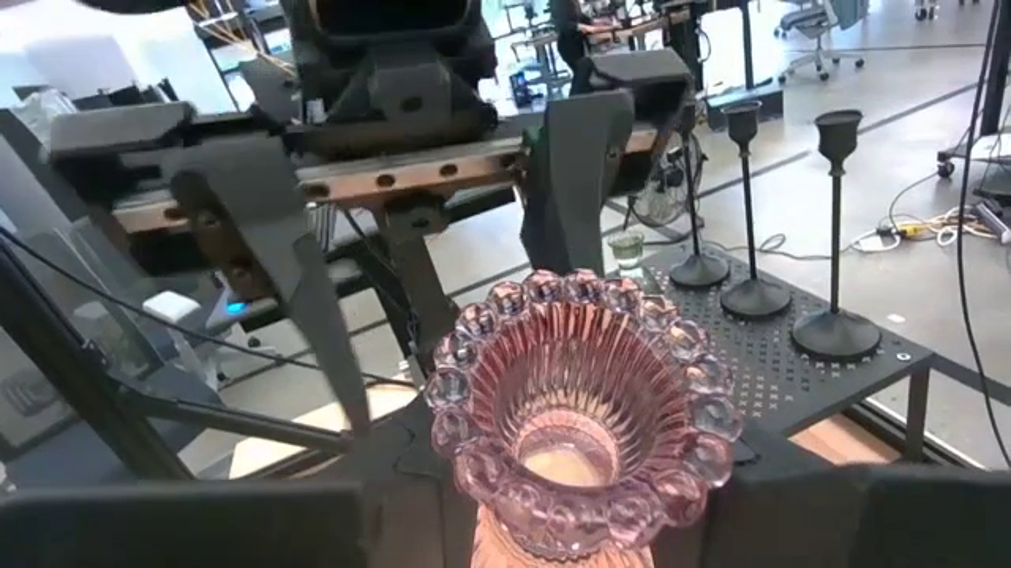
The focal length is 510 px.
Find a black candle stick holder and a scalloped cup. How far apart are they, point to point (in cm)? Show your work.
Black candle stick holder: pixel (838, 336), depth ≈ 44.5 cm
Scalloped cup: pixel (588, 425), depth ≈ 7.7 cm
Difference across the image ≈ 28.3 cm
Depth difference = 44.5 − 7.7 = 36.8 cm
Total distance = √(difference across the image² + depth difference²) = √(28.3² + 36.8²) = 46.4 cm
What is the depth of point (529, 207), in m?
0.18
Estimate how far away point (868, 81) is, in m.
4.07
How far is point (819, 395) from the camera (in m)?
0.41
